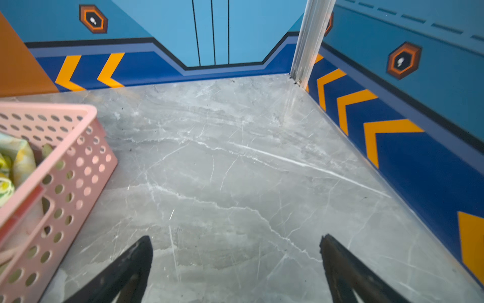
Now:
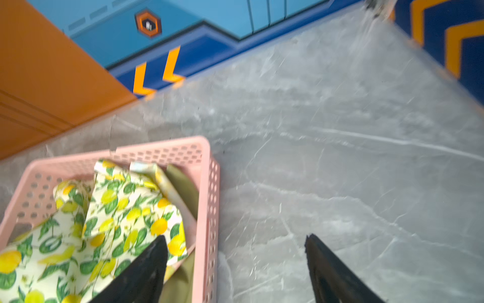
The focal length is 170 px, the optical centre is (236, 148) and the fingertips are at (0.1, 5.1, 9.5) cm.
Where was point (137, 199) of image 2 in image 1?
out of view
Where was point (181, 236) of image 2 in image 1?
out of view
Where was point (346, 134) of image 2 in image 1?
[258, 152]
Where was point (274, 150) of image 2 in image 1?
[187, 155]
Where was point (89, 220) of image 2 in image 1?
out of view
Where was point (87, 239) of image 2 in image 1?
out of view
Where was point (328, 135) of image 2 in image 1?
[242, 150]
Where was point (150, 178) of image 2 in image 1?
[5, 157]
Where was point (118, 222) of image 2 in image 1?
out of view
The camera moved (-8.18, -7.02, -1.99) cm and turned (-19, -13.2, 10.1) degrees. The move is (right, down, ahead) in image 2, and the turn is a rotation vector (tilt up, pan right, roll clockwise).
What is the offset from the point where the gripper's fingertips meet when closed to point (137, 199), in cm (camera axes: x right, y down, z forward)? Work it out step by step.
Same point in image 1: out of view, so can't triangulate
Depth ≈ 25.1 cm
Right of the camera ≈ -14.7 cm
Down from the camera ≈ 7.1 cm
From the fingertips = (right, down, depth) - fingertips = (-14.7, 7.1, 25.1) - (0.1, 5.1, 9.5) = (-14.8, 2.0, 15.6) cm
Would closing now pinch that exact spot? no
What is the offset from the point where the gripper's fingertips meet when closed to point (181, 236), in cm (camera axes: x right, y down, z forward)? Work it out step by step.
Same point in image 1: out of view, so can't triangulate
Depth ≈ 21.6 cm
Right of the camera ≈ -7.0 cm
Down from the camera ≈ 10.5 cm
From the fingertips = (right, down, depth) - fingertips = (-7.0, 10.5, 21.6) - (0.1, 5.1, 9.5) = (-7.1, 5.4, 12.1) cm
Would closing now pinch that exact spot? no
